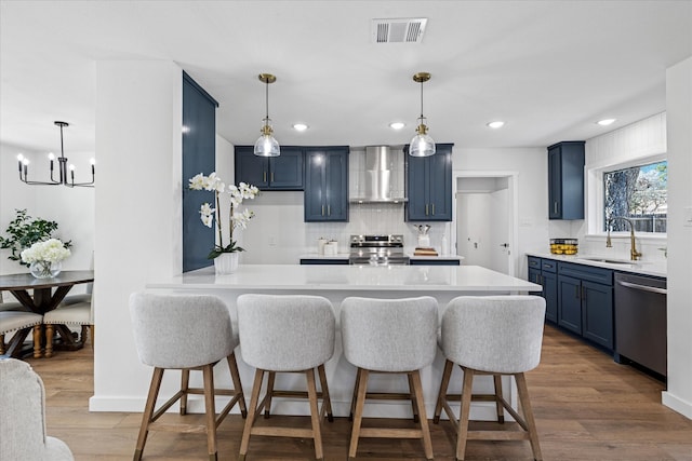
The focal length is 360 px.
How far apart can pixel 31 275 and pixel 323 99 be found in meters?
3.49

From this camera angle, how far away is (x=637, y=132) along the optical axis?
12.2 ft

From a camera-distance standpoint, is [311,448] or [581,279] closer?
[311,448]

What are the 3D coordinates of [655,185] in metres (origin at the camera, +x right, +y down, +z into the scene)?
(3.19, -0.47, 3.69)

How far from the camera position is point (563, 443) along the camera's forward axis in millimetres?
2021

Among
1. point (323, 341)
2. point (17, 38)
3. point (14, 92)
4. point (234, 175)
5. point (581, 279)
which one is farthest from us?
point (234, 175)

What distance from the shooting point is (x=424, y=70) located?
249cm

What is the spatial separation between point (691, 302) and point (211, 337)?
2938 millimetres

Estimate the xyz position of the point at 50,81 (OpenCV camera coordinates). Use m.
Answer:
(-2.21, -1.12, 2.68)

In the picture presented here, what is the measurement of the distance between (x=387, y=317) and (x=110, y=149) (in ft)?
6.99

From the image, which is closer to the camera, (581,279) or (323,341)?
(323,341)

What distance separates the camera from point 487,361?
172 cm

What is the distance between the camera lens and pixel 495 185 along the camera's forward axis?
558 cm

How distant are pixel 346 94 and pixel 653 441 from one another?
3.04 metres

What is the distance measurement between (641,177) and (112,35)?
4906 millimetres

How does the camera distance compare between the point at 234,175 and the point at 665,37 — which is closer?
the point at 665,37

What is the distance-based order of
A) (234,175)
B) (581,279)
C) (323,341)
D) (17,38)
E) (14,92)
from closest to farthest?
(323,341) < (17,38) < (14,92) < (581,279) < (234,175)

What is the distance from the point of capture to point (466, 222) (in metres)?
5.76

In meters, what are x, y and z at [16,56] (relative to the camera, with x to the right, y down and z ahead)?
(-2.11, -1.12, 2.29)

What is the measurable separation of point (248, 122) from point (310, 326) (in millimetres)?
2690

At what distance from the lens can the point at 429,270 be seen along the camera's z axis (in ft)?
8.61

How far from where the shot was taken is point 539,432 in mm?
2137

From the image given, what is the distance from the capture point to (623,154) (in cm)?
390
